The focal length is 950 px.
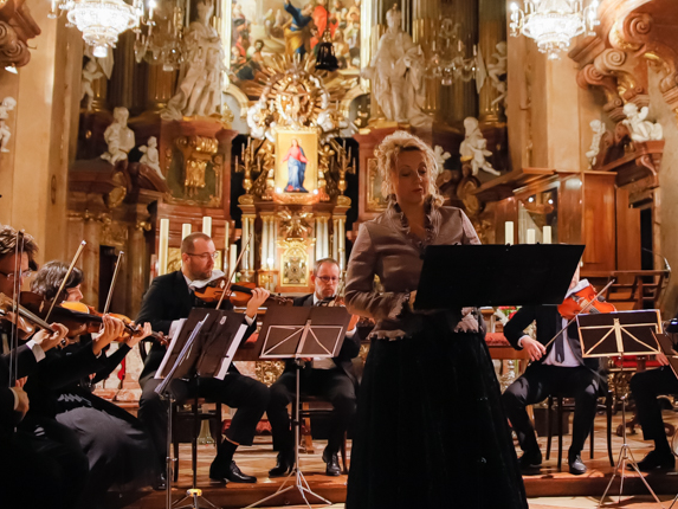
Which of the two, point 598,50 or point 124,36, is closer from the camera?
point 598,50

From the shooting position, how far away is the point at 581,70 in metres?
13.9

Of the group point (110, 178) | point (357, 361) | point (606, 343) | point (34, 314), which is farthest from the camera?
point (110, 178)

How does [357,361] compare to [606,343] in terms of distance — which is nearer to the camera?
[606,343]

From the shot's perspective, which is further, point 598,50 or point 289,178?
point 289,178

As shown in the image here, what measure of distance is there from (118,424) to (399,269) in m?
1.59

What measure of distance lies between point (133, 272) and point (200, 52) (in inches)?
158

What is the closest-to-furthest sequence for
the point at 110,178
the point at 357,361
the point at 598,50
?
the point at 357,361 < the point at 598,50 < the point at 110,178

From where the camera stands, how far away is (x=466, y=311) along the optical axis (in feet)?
11.5

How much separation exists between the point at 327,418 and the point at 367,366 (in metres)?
4.10

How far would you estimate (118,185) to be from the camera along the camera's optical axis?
626 inches

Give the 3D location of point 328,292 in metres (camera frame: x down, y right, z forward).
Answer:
(0.28, -0.07, 7.29)

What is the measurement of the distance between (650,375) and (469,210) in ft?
34.7

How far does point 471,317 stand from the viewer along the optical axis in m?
3.54

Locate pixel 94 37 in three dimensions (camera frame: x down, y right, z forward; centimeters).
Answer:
(-245, -272, 1099)

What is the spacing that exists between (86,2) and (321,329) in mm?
6592

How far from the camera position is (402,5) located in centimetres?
1823

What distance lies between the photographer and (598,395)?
22.1 ft

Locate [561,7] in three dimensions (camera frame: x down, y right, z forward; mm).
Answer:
(-2955, 2655, 11028)

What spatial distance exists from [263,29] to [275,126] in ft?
8.58

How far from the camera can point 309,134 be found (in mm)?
17309

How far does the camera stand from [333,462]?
6597 millimetres

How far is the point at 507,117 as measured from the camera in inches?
660
